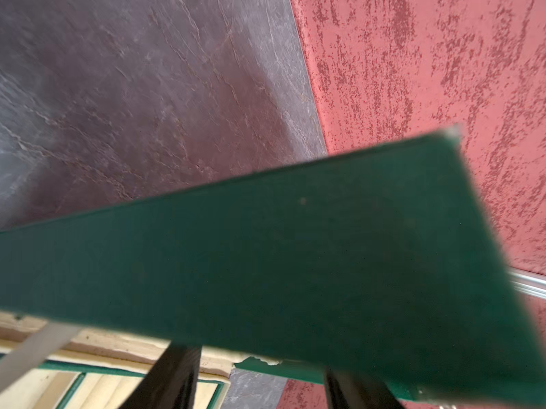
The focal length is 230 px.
Identify the one closer to the camera: the surface at (98, 163) or the surface at (472, 49). Format: JSON
=> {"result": "surface at (98, 163)"}
i need the depth for the surface at (195, 47)
(in meters) Format: JSON
=> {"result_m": 0.205}
Find the real distance, not the image one, between the surface at (182, 359) and the surface at (195, 47). (in meters) Format: JSON
=> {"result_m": 0.228}
Identify the one closer to the camera: the surface at (247, 395) or the surface at (182, 359). Format: JSON
=> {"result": "surface at (182, 359)"}
Is distance camera to the surface at (69, 20) smaller than 0.1 meters? Format: JSON
=> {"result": false}
The surface at (247, 395) and the surface at (98, 163): distance? (in meters) Format: JSON
=> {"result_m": 0.422}
